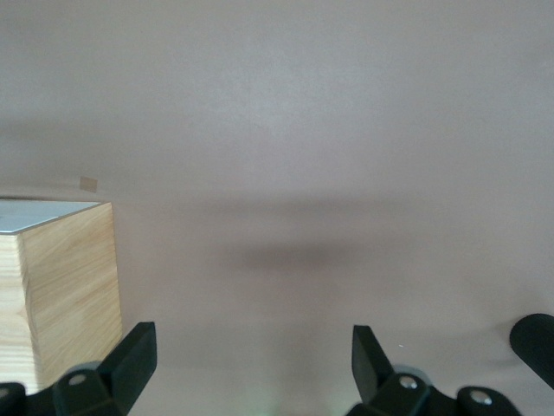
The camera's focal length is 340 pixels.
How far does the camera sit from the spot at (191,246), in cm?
58.5 cm
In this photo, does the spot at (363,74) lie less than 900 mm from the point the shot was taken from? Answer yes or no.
yes
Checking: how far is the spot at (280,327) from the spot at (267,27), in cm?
50.4 cm
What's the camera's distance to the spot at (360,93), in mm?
521 mm
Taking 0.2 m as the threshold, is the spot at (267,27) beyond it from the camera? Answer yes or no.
yes
